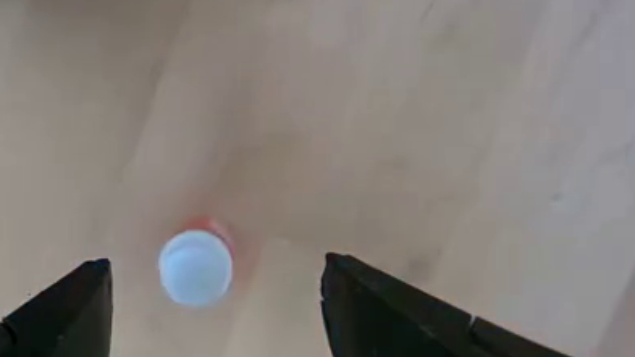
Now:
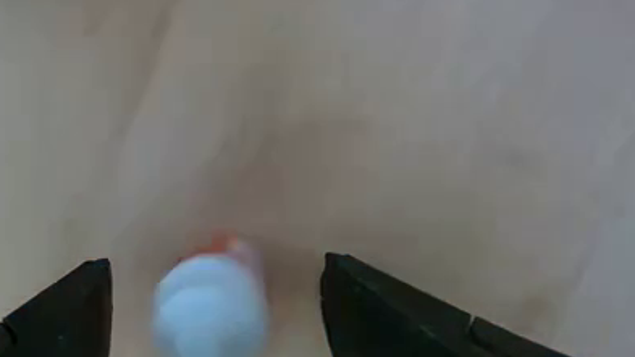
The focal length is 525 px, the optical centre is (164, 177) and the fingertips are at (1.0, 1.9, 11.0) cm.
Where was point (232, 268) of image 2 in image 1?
[212, 239]
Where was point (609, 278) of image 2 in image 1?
[465, 247]
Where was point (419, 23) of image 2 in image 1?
[341, 68]
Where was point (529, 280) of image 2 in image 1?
[413, 249]
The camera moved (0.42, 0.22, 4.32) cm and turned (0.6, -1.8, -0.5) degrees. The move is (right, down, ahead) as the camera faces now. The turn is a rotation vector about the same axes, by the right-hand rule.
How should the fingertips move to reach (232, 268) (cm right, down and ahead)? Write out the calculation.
Same point in image 1: (212, 239)
Lens distortion: small
Without the rotation = (212, 239) rotated by (-0.6, 1.8, 0.5) degrees = (228, 245)
Disparity in y = 245 − 268 = -23 px
Pixels from centre = 245 − 177 = 68 px
Depth = (focal length × move down − pixels from centre × move ahead) ÷ disparity = (525 × 0.22 − 68 × 4.32) ÷ (-23) = (115.5 − 293.76) ÷ (-23) = -178.26 ÷ (-23) = 7.8 cm
Right of the camera = (x − centre x) × depth ÷ focal length = (232 − 164) × 7.8 ÷ 525 = 1.0 cm
Down from the camera = (y − centre y) × depth ÷ focal length = (268 − 177) × 7.8 ÷ 525 = 1.4 cm
Offset = (right, down, depth) − fingertips = (1.0, 1.4, 7.8) − (1.0, 1.9, 11.0) = (0.0, -0.5, -3.2) cm
Between the fingers? maybe
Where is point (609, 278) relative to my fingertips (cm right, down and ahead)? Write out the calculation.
Same point in image 1: (465, 247)
Lens distortion: small
Without the rotation = (465, 247) rotated by (-0.6, 1.8, 0.5) degrees = (487, 257)
Disparity in x = 487 − 609 = -122 px
Pixels from centre = 487 − 164 = 323 px
Depth = (focal length × move right − pixels from centre × move ahead) ÷ disparity = (525 × 0.42 − 323 × 4.32) ÷ (-122) = (220.5 − 1395.36) ÷ (-122) = -1174.86 ÷ (-122) = 9.6 cm
Right of the camera = (x − centre x) × depth ÷ focal length = (609 − 164) × 9.6 ÷ 525 = 8.1 cm
Down from the camera = (y − centre y) × depth ÷ focal length = (278 − 177) × 9.6 ÷ 525 = 1.8 cm
Offset = (right, down, depth) − fingertips = (8.1, 1.8, 9.6) − (1.0, 1.9, 11.0) = (7.1, -0.1, -1.4) cm
Between the fingers? no
